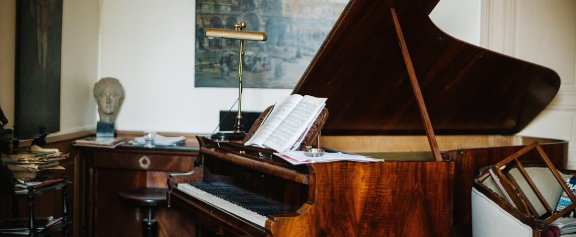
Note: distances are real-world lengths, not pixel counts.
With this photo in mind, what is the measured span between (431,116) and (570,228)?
1260 millimetres

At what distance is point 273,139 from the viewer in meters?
2.39

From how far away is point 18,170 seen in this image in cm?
268

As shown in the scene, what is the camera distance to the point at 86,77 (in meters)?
4.34

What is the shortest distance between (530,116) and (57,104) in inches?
151

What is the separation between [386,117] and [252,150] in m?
1.48

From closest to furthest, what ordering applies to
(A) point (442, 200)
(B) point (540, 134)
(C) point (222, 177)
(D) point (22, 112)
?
(A) point (442, 200) < (C) point (222, 177) < (D) point (22, 112) < (B) point (540, 134)

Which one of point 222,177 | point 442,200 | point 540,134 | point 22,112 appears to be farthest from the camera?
point 540,134

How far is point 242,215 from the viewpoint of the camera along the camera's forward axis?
2.21 metres

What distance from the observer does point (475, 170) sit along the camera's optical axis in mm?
3084

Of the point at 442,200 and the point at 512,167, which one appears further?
the point at 512,167

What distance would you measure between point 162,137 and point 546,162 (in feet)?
9.28

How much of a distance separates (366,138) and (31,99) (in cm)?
241

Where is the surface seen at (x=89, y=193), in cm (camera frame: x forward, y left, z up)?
(404, 162, -60)

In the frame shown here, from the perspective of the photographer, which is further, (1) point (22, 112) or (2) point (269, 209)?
(1) point (22, 112)

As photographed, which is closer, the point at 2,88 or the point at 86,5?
the point at 2,88

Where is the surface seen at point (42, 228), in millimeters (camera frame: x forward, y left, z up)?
(2684, 1324, -592)

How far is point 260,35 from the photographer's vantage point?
10.3ft

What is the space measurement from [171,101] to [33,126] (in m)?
1.32

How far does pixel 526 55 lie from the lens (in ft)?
15.9

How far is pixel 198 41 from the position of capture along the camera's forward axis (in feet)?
14.8

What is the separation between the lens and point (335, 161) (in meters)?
2.00

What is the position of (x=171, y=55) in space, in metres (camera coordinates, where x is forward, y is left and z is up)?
(4.54, 1.06, 0.58)
